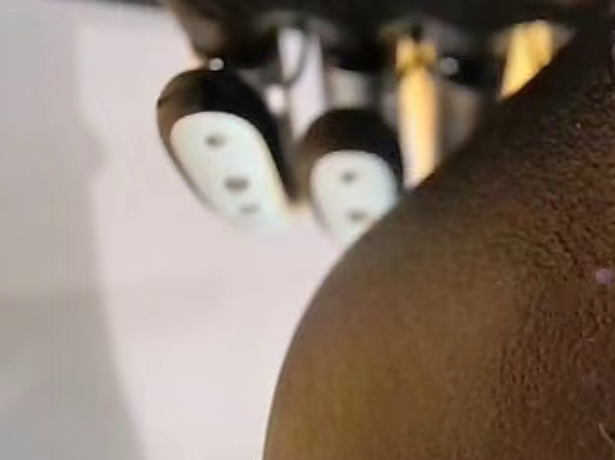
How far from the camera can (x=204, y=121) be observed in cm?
9.8

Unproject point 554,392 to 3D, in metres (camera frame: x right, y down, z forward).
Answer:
(0.026, 0.017, 0.052)

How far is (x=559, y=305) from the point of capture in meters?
0.05

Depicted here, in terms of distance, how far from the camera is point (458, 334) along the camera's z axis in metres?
0.06

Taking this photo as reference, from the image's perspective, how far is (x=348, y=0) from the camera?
0.08m

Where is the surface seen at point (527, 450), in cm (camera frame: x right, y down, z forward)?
(2.3, 2.3, 5.2)

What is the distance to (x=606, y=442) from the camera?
0.153 ft

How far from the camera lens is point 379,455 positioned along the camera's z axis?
0.216 feet

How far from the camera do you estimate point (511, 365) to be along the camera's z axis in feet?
0.18

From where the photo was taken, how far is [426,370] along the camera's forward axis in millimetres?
63

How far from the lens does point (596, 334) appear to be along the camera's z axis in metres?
0.05
